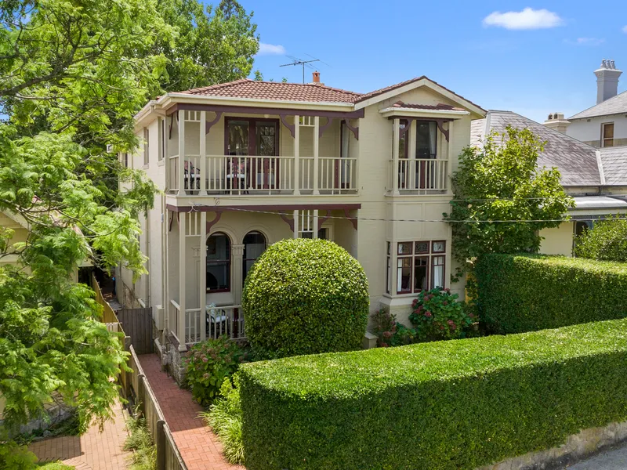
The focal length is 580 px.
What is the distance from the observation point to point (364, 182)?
54.2 feet

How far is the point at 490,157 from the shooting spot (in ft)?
57.6

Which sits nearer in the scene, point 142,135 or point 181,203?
point 181,203

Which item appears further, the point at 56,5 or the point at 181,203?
the point at 181,203

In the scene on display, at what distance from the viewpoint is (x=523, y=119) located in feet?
83.0

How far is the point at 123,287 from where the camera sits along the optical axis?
23.4 m

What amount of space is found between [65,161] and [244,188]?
7822 millimetres

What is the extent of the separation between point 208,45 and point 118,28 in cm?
2330

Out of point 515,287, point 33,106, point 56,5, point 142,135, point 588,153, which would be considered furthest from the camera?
point 588,153

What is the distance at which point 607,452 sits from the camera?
1092cm

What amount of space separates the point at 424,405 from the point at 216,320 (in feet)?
26.4

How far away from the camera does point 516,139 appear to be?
17484 millimetres

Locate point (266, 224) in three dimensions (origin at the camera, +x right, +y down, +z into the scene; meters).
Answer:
(-1.34, -0.30, 16.62)

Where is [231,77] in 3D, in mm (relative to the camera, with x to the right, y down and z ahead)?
(-4428, -8538, 31203)

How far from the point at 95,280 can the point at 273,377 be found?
14194 millimetres

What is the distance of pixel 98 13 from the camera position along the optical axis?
8.16 metres

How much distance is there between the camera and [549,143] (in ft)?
80.6

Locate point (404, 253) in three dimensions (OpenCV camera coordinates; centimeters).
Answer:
(263, 54, 1678)

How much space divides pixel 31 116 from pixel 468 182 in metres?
11.9

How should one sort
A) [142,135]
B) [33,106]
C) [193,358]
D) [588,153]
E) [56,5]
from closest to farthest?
[56,5]
[33,106]
[193,358]
[142,135]
[588,153]

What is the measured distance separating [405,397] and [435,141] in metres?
10.3

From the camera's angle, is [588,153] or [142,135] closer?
[142,135]

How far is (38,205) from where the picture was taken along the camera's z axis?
7414 mm
